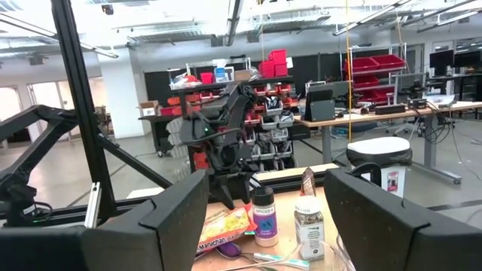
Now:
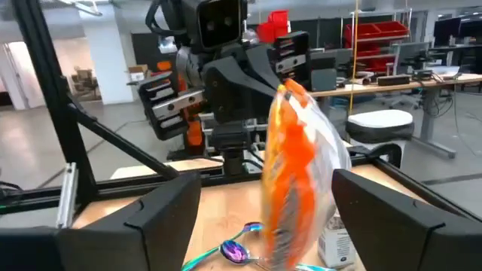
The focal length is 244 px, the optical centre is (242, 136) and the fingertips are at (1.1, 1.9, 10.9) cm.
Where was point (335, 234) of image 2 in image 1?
[306, 229]
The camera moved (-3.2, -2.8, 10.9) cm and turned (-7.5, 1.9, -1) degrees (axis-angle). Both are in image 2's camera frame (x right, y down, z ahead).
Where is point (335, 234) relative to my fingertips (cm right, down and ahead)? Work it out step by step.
In image 1: (306, 229)
Lens distortion: small
Corrected for the turn = (306, 229) rotated by (7.5, -1.9, 1) degrees = (294, 194)
Disparity in x = 294 - 335 = -41 px
Pixels from centre = 294 - 242 = 52 px
Depth = (focal length * move right - pixels from centre * move ahead) / disparity = (244 * (-3.2) - 52 * 10.9) / (-41) = (-780.8 - 566.8) / (-41) = -1347.6 / (-41) = 32.9 cm
Right of the camera ≈ 12.7 cm
Down from the camera ≈ 13.3 cm
From the fingertips = (right, down, depth) - fingertips = (12.7, 13.3, 32.9) - (1.1, 1.9, 10.9) = (11.6, 11.4, 22.0) cm
Between the fingers? no
